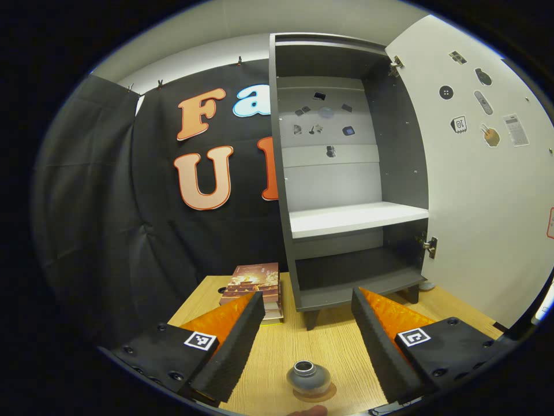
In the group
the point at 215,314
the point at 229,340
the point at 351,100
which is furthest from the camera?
the point at 351,100

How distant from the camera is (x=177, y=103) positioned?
2.600 feet

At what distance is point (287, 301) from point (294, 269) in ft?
1.079

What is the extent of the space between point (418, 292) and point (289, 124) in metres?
0.752

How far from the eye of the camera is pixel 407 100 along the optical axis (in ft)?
1.063

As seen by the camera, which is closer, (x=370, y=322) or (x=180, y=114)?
(x=370, y=322)

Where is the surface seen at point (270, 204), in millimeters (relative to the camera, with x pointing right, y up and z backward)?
(-30, 16, -806)

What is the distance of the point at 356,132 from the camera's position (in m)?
0.589

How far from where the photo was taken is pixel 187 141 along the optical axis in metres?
0.811

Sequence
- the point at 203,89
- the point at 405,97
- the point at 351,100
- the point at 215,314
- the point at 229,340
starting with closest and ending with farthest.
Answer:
the point at 229,340
the point at 215,314
the point at 405,97
the point at 351,100
the point at 203,89

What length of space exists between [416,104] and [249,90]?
806mm

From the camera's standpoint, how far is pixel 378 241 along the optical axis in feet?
1.996

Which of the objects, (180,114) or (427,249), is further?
(180,114)

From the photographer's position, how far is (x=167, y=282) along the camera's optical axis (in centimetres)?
80.8

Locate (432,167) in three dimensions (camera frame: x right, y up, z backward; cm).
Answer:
(35.3, 11.0, -30.4)

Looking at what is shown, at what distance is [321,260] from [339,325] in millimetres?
260

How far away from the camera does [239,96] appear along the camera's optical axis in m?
0.784

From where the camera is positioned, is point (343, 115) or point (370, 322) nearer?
point (370, 322)

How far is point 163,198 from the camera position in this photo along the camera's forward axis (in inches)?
33.95

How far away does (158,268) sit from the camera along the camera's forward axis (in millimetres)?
787

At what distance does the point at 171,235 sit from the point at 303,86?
1022 millimetres

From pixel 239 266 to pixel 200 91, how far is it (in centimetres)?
105.7

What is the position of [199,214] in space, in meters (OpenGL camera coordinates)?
(-0.380, -0.035, -0.844)
